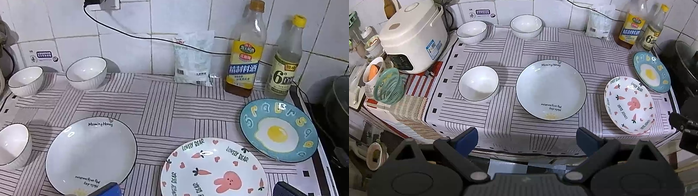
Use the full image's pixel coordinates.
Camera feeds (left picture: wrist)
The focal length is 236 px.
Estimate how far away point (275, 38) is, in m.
0.594
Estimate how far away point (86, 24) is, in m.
0.562
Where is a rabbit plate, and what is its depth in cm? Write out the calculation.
Pixel: (214, 184)
Edges: (160, 182), (268, 189)
Size in pixels = √((268 − 160)² + (189 − 182)²) = 108 px
Physical size ≈ 20.6 cm
Depth = focal length × physical size ÷ size in pixels = 236 × 20.6 ÷ 108 = 45.0 cm
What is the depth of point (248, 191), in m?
0.447
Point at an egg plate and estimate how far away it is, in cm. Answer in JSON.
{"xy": [277, 129], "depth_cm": 56.9}
